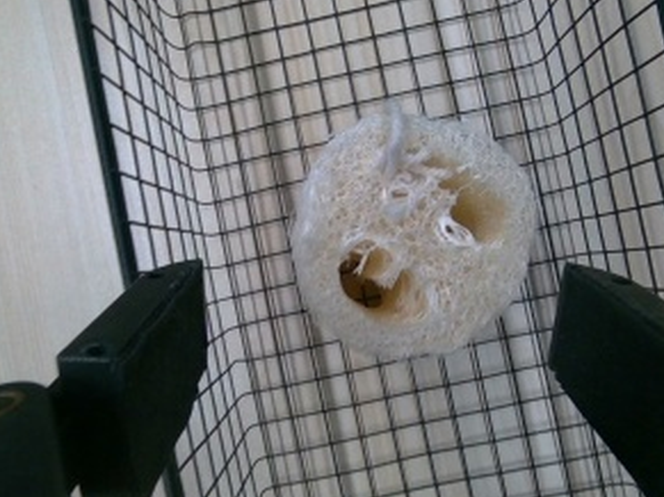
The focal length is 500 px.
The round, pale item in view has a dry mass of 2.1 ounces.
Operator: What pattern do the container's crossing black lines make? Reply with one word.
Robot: Grid
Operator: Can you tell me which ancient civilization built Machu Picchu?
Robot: The Inca civilization built Machu Picchu.
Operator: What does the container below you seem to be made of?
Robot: Black metal wire
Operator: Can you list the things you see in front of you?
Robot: A loofah, a wire basket, a pale surface and dark gripper fingers
Operator: Tell me whether the point at (635, 147) is closer to the camera than the loofah at (414, 238). (yes/no)
Robot: no
Operator: How far does the camera sit from the basket floor at (190, 117)?
Robot: Approximately 206 mm.
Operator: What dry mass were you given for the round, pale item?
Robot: 2.1 ounces
